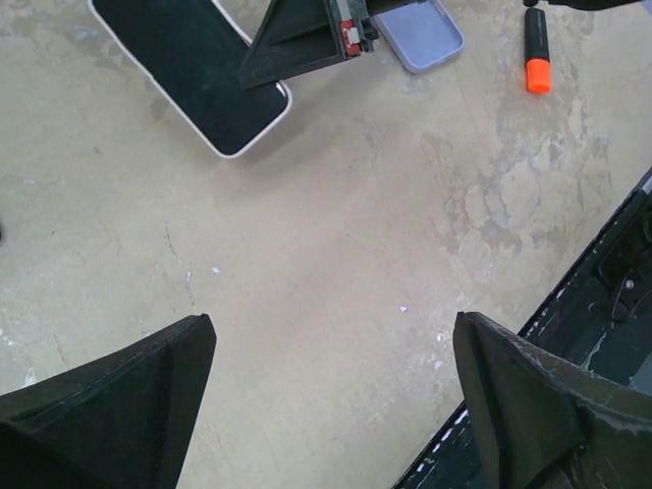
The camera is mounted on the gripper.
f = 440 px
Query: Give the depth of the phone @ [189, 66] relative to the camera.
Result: 12.9 inches
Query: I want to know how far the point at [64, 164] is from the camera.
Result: 14.2 inches
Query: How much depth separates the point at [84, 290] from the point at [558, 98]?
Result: 5.3 inches
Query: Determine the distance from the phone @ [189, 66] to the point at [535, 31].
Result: 15.1 inches
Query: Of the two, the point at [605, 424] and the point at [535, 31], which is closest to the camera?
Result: the point at [605, 424]
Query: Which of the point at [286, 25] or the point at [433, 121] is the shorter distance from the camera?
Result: the point at [286, 25]
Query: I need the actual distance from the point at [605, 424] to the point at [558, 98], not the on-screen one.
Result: 20.2 inches
